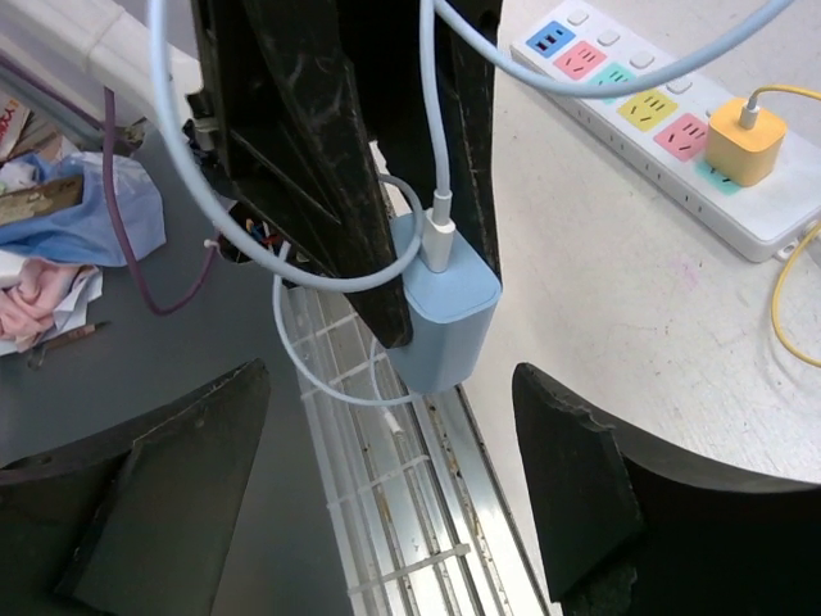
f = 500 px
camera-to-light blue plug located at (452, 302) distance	13.9 cm
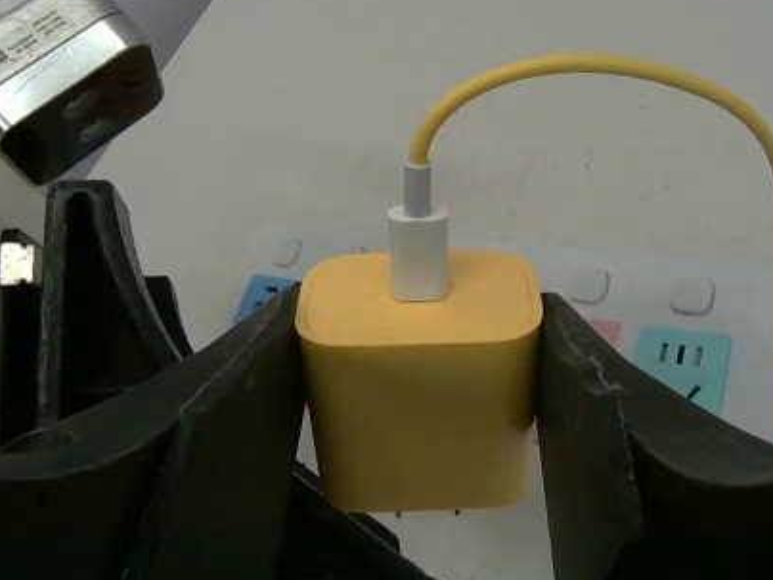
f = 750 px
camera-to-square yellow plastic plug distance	12.7 cm
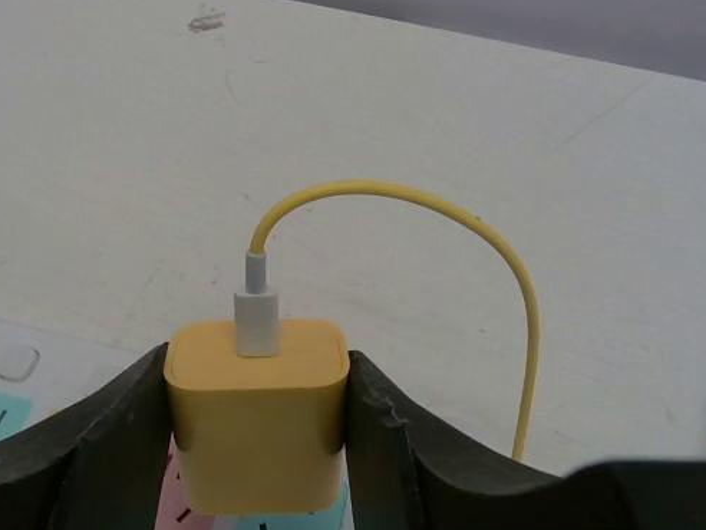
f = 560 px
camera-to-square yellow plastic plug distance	12.6 cm
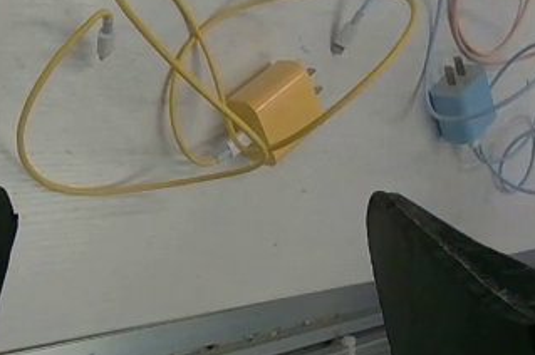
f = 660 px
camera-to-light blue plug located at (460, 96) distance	45.7 cm
